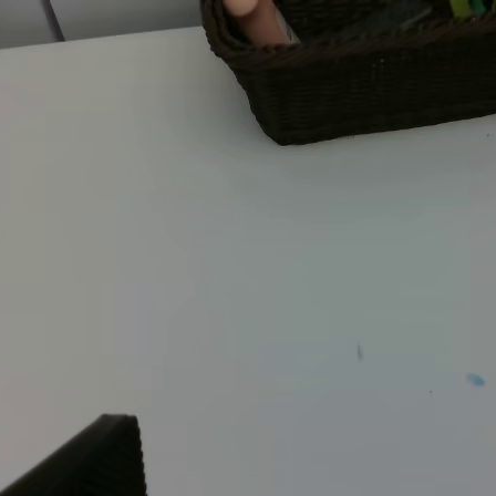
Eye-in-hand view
Prompt: does the gripper's pointing line pass within 0.03 m of the dark basket located at 406,84
Response: no

Prompt: I'd like the distance from the camera to the dark basket located at 406,84. Answer in metres.
Response: roughly 0.505 m

